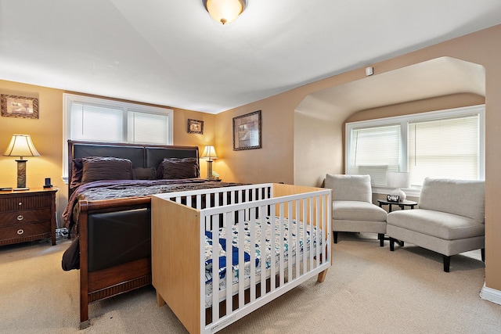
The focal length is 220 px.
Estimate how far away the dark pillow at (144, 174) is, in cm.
384.2
